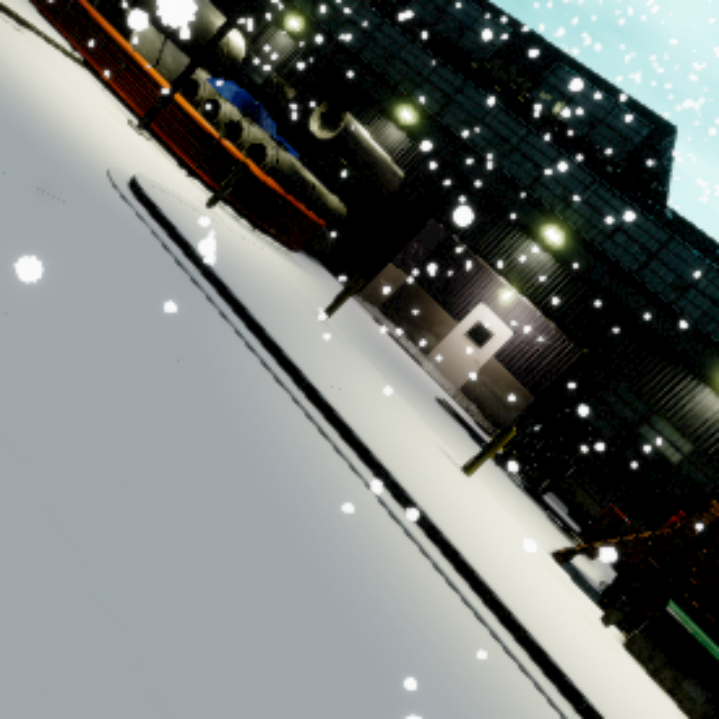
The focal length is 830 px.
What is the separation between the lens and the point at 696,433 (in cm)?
2331

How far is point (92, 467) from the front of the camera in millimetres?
5676

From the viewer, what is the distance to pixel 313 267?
81.7 ft

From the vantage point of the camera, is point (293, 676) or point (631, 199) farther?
point (631, 199)

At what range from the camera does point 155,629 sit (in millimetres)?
4884

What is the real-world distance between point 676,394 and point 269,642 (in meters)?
19.7

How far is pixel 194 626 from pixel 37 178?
6.97m

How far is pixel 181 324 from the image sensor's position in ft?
33.0

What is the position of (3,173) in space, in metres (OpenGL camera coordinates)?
(-4.53, 2.37, -9.84)

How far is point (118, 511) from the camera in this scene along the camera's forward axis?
5524mm

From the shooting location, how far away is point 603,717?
10159 mm

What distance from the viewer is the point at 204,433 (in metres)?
7.87

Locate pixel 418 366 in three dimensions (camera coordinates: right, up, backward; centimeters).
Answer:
(151, -10, -2510)

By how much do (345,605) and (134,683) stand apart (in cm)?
326

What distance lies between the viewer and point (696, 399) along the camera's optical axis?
23425 mm

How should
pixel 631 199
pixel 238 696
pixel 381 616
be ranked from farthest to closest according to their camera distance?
pixel 631 199, pixel 381 616, pixel 238 696

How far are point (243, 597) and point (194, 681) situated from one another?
1243 mm

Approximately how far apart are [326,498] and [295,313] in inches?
252

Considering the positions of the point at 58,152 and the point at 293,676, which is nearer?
the point at 293,676

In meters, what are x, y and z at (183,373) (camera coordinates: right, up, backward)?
(-1.91, -0.14, -8.73)

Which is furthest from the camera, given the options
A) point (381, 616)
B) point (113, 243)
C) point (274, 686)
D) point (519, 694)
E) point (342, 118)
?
point (342, 118)

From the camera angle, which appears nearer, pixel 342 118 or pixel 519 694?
pixel 519 694

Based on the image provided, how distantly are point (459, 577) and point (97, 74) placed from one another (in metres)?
16.0
